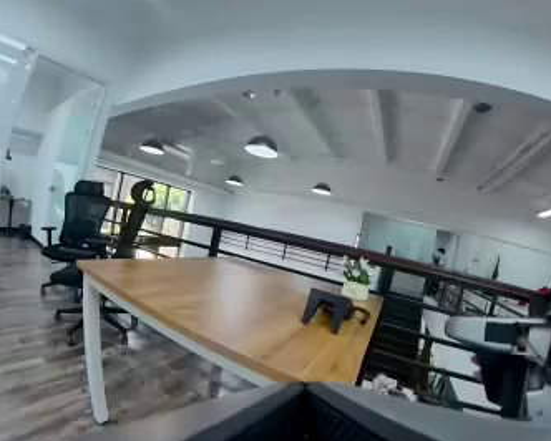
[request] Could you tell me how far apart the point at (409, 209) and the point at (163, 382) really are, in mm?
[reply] 5496 mm
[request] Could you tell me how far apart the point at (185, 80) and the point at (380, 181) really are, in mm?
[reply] 4591 mm
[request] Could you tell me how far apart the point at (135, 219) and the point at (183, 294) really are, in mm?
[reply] 1212 mm
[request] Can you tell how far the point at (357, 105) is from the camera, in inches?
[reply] 159.4 in
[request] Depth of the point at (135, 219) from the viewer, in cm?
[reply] 167.4 cm
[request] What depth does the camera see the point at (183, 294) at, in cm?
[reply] 72.1 cm
